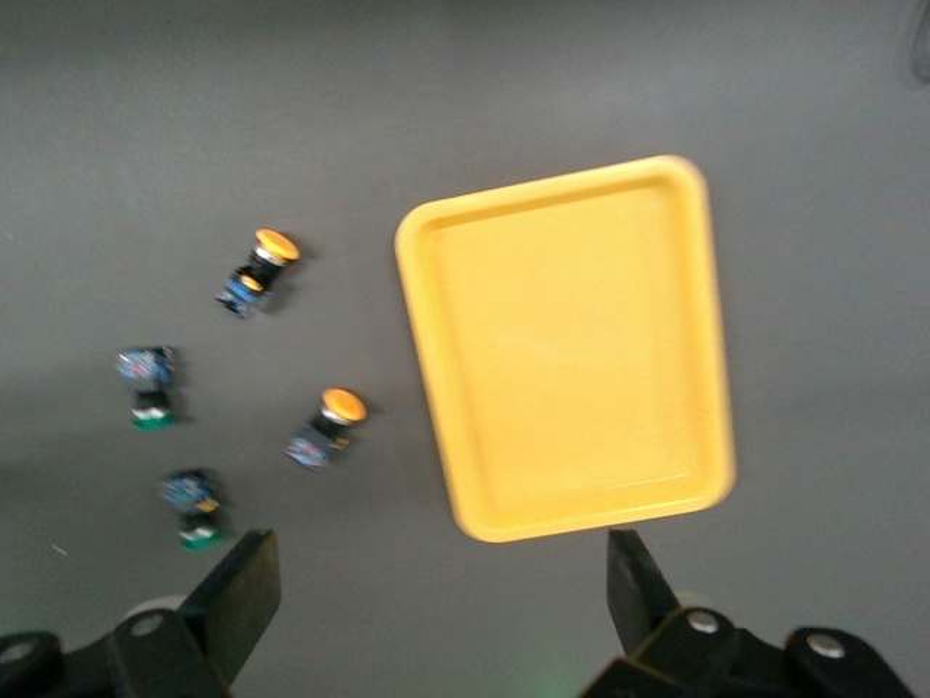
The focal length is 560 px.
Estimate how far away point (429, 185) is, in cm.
50.9
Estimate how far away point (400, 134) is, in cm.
50.0
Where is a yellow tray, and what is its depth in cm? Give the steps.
Location: (581, 351)
Edges: (424, 384), (720, 325)
Span in pixels = sqrt((720 - 424)**2 + (384 - 325)**2) = 302 px
Actual span ~ 27.8 cm
Distance = focal length * actual span / span in pixels = 560 * 27.8 / 302 = 51.5 cm
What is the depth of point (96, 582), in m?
0.63
